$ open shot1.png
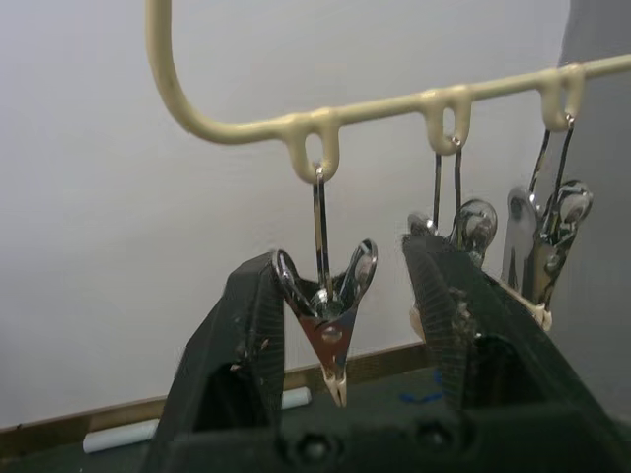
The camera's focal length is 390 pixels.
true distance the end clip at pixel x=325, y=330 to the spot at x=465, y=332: 4.6 cm
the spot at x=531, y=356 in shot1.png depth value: 6.5 cm
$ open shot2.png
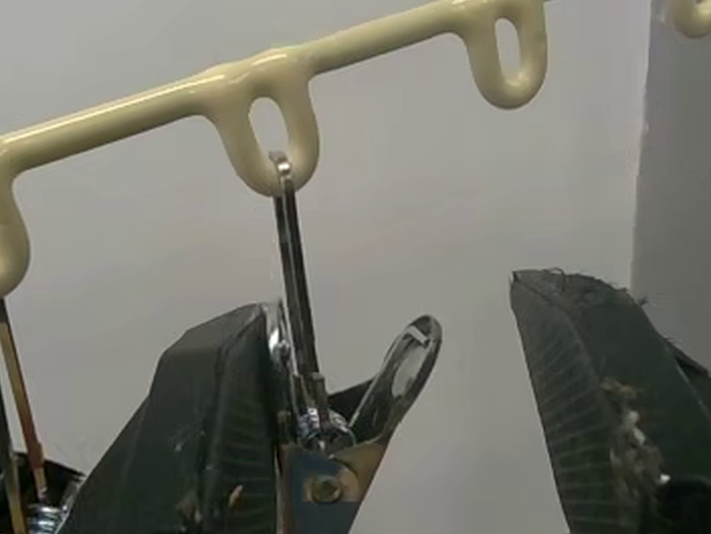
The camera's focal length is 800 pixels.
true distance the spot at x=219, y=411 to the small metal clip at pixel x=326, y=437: 3.8 cm
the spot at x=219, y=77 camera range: 9.5 cm
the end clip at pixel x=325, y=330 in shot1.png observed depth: 10.7 cm
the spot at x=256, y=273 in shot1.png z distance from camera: 8.8 cm
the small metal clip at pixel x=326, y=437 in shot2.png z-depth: 11.3 cm
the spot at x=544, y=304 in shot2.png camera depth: 9.4 cm
